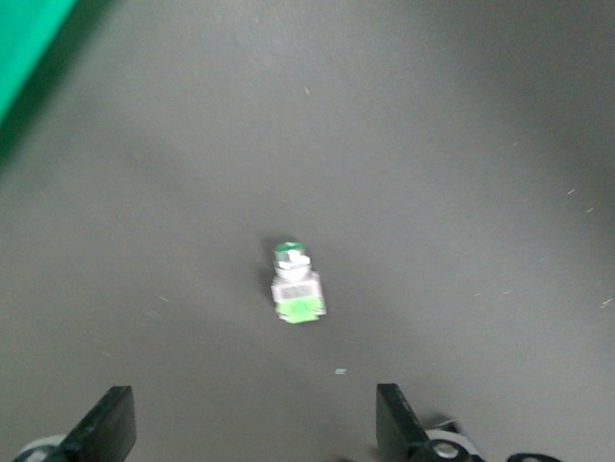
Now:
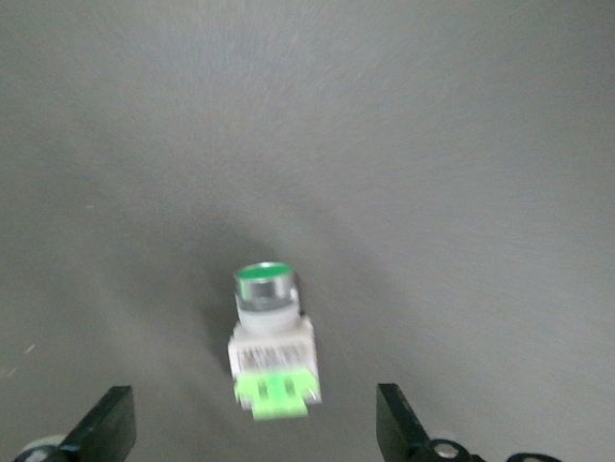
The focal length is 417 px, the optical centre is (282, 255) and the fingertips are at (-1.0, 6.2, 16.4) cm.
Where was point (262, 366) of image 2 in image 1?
[291, 297]
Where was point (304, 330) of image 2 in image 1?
[313, 277]
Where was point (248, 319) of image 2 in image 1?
[281, 273]
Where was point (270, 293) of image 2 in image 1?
[293, 259]
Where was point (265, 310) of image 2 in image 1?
[291, 268]
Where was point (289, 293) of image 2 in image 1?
[305, 259]
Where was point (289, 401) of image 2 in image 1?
[307, 314]
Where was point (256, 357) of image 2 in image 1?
[287, 292]
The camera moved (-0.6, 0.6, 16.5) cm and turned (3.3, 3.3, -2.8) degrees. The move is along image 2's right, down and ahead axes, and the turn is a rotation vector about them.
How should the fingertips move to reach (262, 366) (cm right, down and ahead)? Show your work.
Same point in image 1: (291, 297)
Lens distortion: small
Corrected for the turn = (291, 297) rotated by (-3.3, -3.3, 2.8) degrees = (264, 321)
Shift in y = 321 - 366 = -45 px
Pixels from centre = 321 - 255 = 66 px
Depth = (focal length * move down - pixels from centre * move ahead) / shift = (417 * 0.6 - 66 * 16.5) / (-45) = (250.2 - 1089) / (-45) = -838.8 / (-45) = 18.6 cm
Right of the camera = (x - centre x) * depth / focal length = (262 - 282) * 18.6 / 417 = -0.9 cm
Down from the camera = (y - centre y) * depth / focal length = (366 - 255) * 18.6 / 417 = 5.0 cm
From the fingertips = (right, down, depth) - fingertips = (-0.9, 5.0, 18.6) - (-1.0, 6.2, 16.4) = (0.1, -1.2, 2.2) cm
Between the fingers? no
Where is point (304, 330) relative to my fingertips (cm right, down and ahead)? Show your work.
Same point in image 1: (313, 277)
Lens distortion: small
Corrected for the turn = (313, 277) rotated by (-3.3, -3.3, 2.8) degrees = (287, 302)
Shift in y = 302 - 330 = -28 px
Pixels from centre = 302 - 255 = 47 px
Depth = (focal length * move down - pixels from centre * move ahead) / shift = (417 * 0.6 - 47 * 16.5) / (-28) = (250.2 - 775.5) / (-28) = -525.3 / (-28) = 18.8 cm
Right of the camera = (x - centre x) * depth / focal length = (304 - 282) * 18.8 / 417 = 1.0 cm
Down from the camera = (y - centre y) * depth / focal length = (330 - 255) * 18.8 / 417 = 3.4 cm
From the fingertips = (right, down, depth) - fingertips = (1.0, 3.4, 18.8) - (-1.0, 6.2, 16.4) = (2.0, -2.8, 2.4) cm
Between the fingers? no
